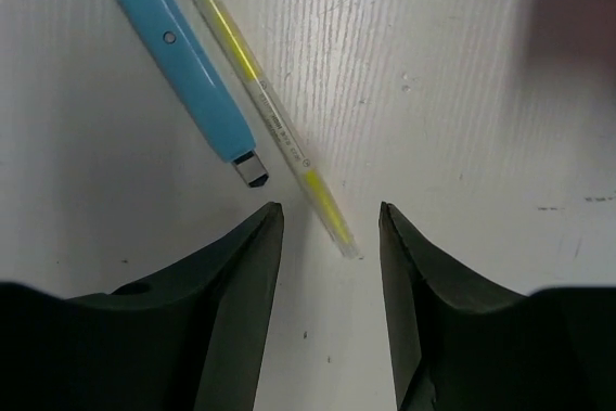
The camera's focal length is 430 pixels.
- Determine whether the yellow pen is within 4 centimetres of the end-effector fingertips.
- No
